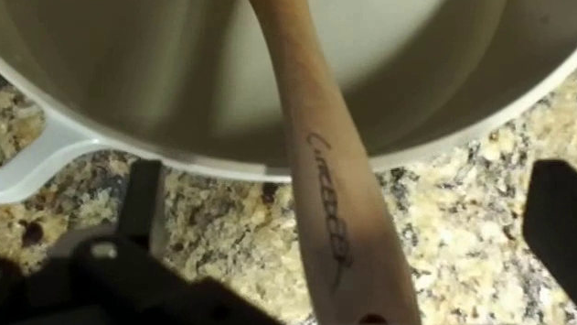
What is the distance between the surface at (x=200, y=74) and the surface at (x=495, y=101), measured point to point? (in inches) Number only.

5.1

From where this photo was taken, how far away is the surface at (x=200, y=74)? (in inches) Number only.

11.5

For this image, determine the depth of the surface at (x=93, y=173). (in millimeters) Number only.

281

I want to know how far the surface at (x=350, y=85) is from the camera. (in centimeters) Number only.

29.5

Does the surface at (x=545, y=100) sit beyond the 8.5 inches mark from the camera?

yes

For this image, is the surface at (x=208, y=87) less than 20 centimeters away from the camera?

no

